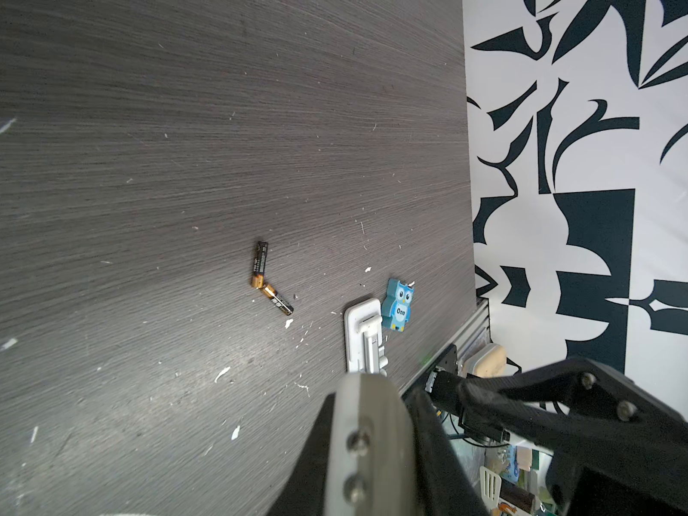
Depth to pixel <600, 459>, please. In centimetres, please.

9.3 centimetres

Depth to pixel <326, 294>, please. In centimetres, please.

36.6 centimetres

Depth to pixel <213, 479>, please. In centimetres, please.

28.9 centimetres

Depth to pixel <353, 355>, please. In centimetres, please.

39.1 centimetres

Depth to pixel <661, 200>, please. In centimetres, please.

45.9 centimetres

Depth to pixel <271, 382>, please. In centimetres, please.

32.2 centimetres

